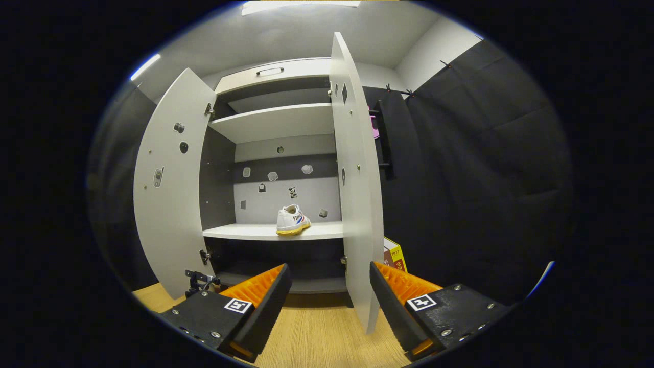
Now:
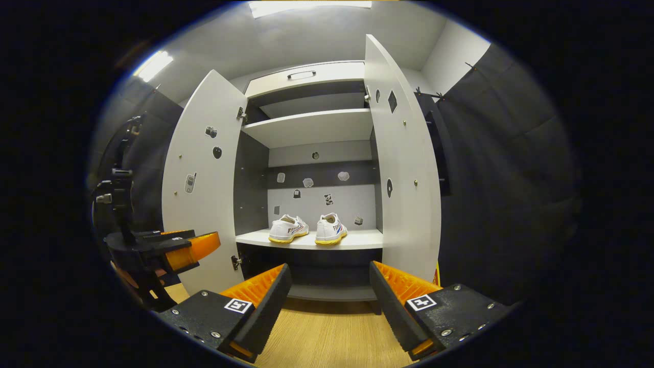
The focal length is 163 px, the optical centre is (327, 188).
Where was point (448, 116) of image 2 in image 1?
[416, 112]
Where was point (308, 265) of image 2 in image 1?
[273, 257]
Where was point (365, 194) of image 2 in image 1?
[328, 187]
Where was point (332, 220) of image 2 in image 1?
[293, 211]
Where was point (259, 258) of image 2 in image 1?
[228, 252]
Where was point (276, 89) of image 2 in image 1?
[244, 85]
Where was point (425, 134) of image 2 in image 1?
[366, 120]
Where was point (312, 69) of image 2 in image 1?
[281, 66]
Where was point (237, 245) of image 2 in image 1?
[204, 239]
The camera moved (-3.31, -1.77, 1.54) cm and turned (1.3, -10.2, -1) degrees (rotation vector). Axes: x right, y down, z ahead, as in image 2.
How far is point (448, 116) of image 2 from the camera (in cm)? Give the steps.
Match in image 1: (416, 112)
Lens distortion: too large to triangulate
Estimated depth ≈ 79.9 cm
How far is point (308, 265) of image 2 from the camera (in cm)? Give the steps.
Match in image 1: (273, 257)
Lens distortion: too large to triangulate
Estimated depth ≈ 64.5 cm
